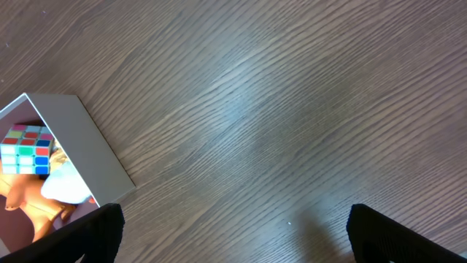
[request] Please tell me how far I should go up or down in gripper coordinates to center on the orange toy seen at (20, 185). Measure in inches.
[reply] 6.2 inches down
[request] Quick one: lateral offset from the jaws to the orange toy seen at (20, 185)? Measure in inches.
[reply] 13.0 inches to the left
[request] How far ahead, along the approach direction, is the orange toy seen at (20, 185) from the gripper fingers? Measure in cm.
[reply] 22.1 centimeters
